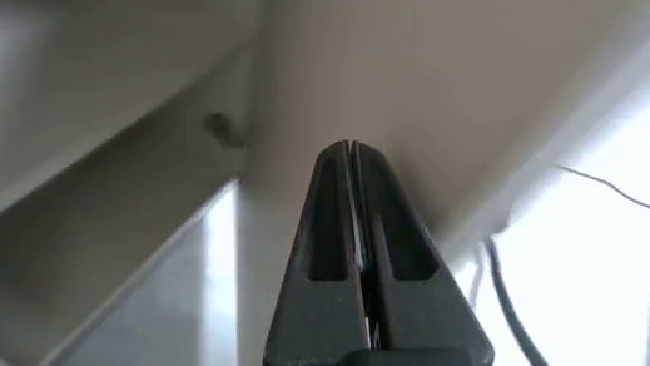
The estimated depth of the point at x=222, y=335 from the camera is 0.67 metres.
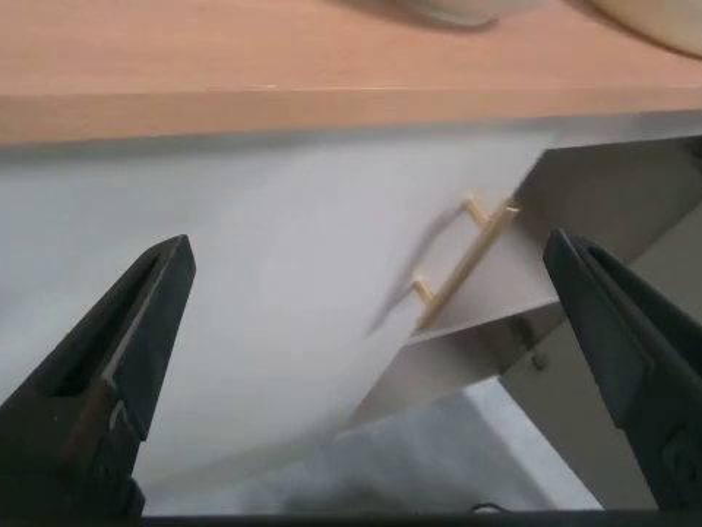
The estimated depth of the point at x=521, y=94 from the camera is 0.18 metres.
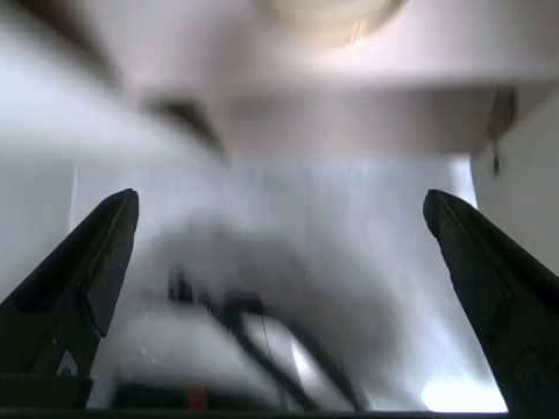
The estimated depth of the point at x=6, y=242 from the camera is 0.70 metres.
